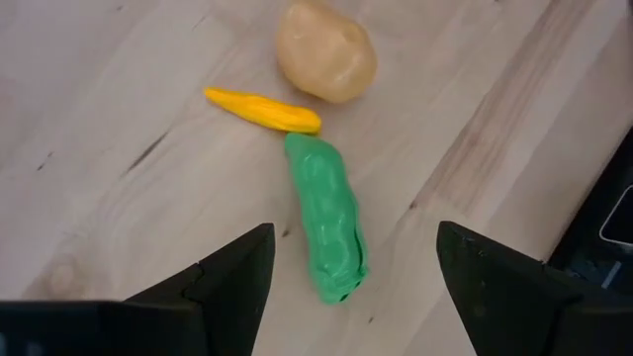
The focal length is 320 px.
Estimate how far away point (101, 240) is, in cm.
16.9
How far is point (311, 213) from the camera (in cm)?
16.2
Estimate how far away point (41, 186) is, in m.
0.166
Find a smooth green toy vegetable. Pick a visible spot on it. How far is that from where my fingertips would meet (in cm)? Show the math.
Where the fingertips would meet: at (349, 237), depth ≈ 11.0 cm
Smooth green toy vegetable: at (337, 265), depth ≈ 15.9 cm
Ahead = object depth - fingertip depth = 15.9 - 11.0 = 4.9 cm
Right of the fingertips ≈ -0.1 cm
Down from the fingertips ≈ 2.3 cm
Distance = sqrt(ahead^2 + right^2 + down^2) = sqrt(4.9^2 + (-0.1)^2 + 2.3^2) = 5.4 cm
